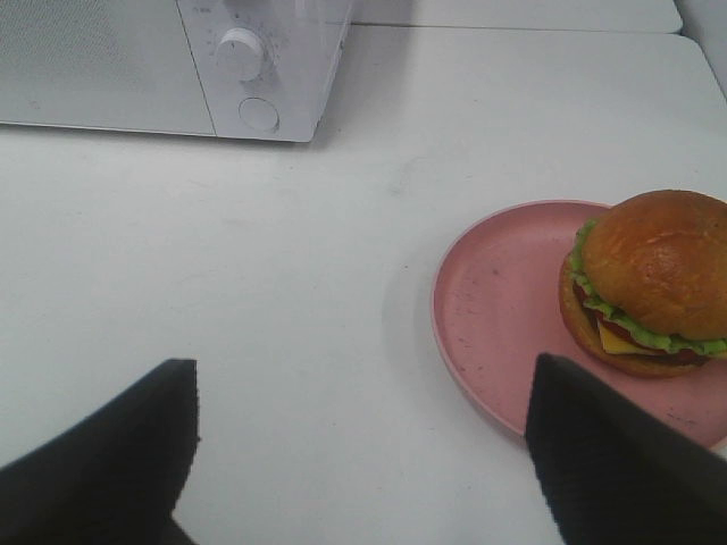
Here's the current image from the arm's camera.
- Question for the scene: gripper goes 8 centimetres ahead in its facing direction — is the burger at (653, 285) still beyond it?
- yes
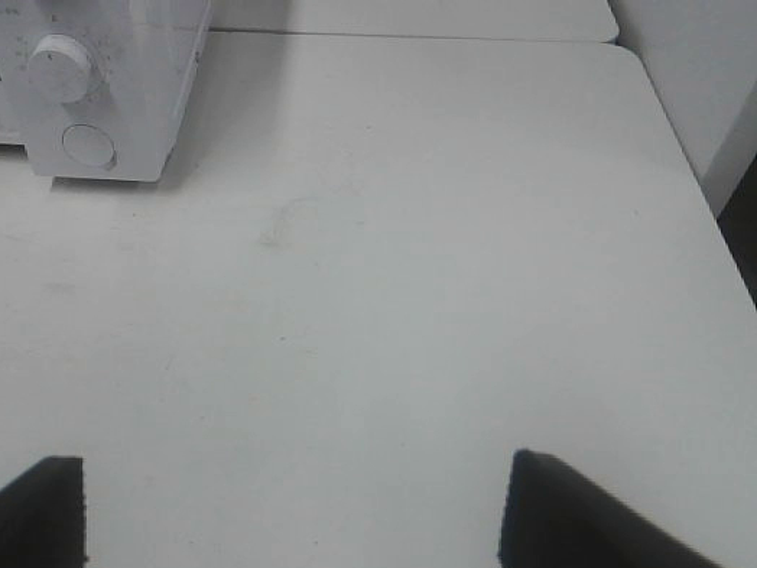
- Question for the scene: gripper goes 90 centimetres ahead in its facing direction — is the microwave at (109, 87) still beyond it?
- no
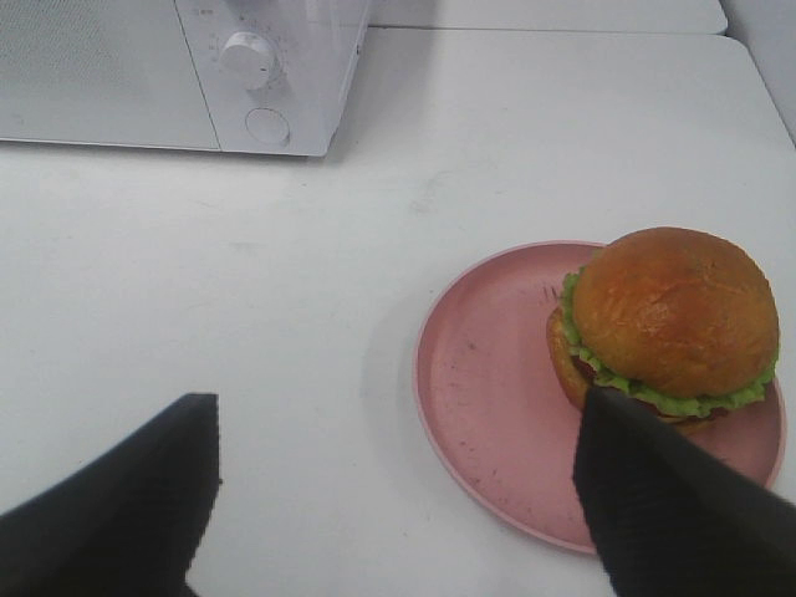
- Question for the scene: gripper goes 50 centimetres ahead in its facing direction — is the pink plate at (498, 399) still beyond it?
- no
